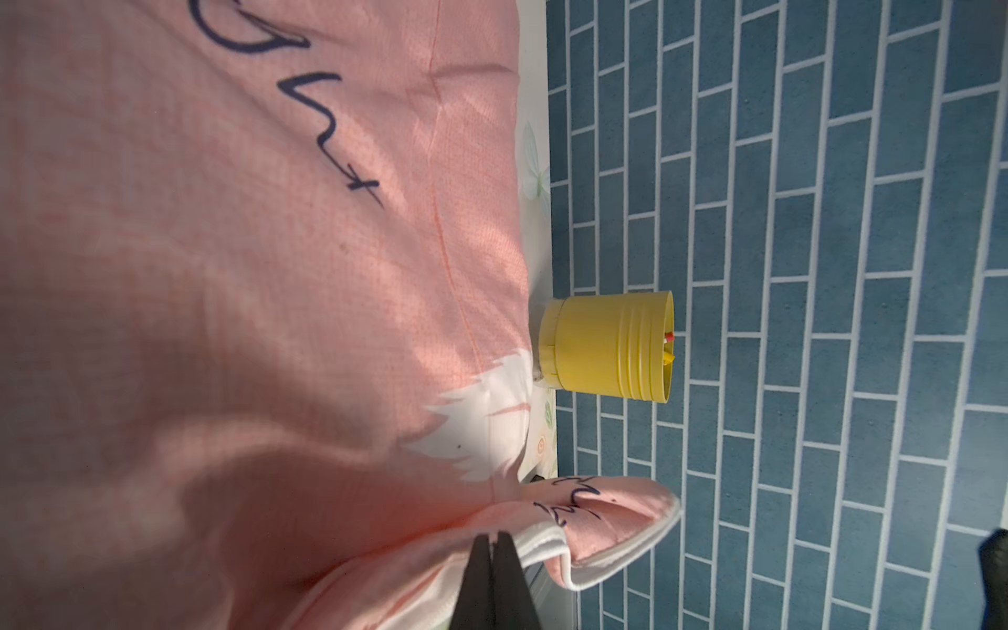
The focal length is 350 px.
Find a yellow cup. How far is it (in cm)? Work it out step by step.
Location: (600, 333)
Endpoints: (604, 394), (606, 296)
Span in pixels = √((606 - 604)² + (394 - 296)²) = 98 px
True span ≈ 10.2 cm
Depth = focal length × true span / span in pixels = 350 × 10.2 / 98 = 36.4 cm
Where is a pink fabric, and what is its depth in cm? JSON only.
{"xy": [148, 114], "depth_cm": 5.9}
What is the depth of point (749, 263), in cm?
42.9
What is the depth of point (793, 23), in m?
0.38
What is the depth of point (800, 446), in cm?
42.8
